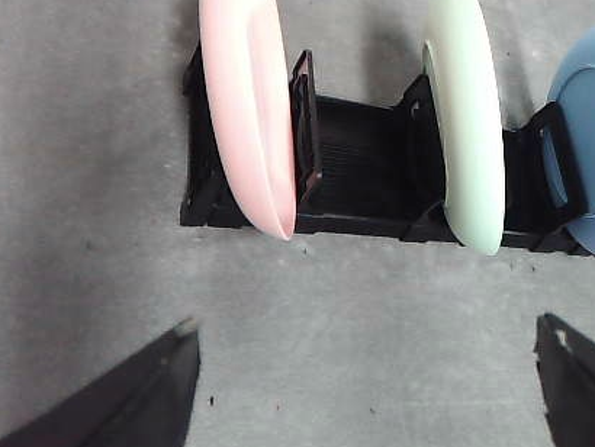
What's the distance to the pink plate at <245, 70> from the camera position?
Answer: I'd estimate 320 mm.
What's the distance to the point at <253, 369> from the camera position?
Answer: I'd estimate 442 mm.
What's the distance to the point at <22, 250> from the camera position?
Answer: I'd estimate 419 mm.
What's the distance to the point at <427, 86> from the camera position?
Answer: I'd estimate 490 mm.
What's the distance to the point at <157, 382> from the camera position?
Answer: I'd estimate 106 mm.
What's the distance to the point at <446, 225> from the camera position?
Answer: I'd estimate 511 mm.
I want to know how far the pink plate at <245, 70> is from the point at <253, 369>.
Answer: I'd say 208 mm.
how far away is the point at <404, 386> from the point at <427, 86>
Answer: Looks like 223 mm.
